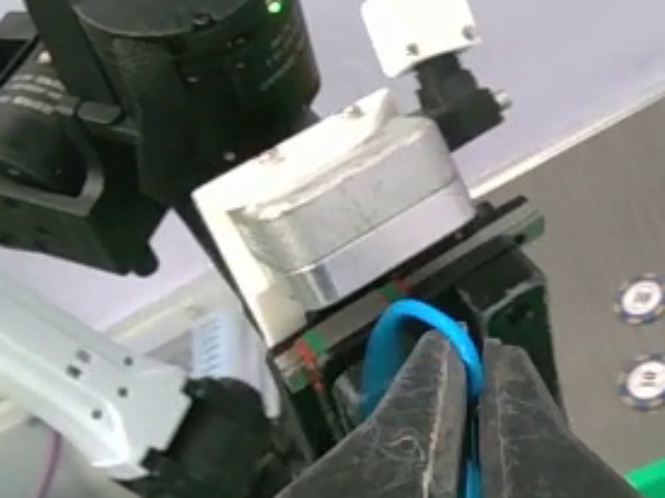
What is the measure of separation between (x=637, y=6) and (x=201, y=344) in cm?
46.2

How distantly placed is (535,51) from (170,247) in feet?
1.193

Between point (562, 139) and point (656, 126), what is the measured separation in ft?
0.281

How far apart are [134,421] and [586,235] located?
34.0cm

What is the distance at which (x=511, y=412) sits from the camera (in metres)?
0.108

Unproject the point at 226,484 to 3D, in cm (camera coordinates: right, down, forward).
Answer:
(-5.9, 13.8, 63.1)

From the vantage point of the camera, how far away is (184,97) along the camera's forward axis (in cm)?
29.2

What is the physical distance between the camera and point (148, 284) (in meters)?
0.979

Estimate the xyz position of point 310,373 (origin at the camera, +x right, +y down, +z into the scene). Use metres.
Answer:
(-0.004, 0.032, 0.270)

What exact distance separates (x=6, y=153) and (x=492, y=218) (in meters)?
0.158

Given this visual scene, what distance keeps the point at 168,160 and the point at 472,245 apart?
95 millimetres

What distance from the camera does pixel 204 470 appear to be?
0.623 metres

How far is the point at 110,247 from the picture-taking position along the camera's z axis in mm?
354

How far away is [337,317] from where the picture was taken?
280mm

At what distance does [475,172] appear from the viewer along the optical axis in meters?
0.870

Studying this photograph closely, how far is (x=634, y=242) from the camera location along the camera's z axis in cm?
71.3

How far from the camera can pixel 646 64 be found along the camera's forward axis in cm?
85.3

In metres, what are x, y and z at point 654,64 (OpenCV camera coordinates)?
(0.272, -0.157, 0.852)
